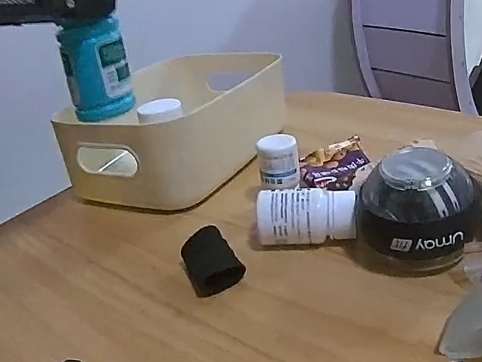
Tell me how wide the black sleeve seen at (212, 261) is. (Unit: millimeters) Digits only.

30

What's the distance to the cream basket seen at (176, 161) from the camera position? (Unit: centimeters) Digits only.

35.8

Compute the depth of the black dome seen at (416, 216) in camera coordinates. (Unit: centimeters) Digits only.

27.0

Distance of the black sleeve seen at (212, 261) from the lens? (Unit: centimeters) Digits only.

29.8

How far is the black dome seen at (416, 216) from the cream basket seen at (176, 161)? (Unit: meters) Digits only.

0.167

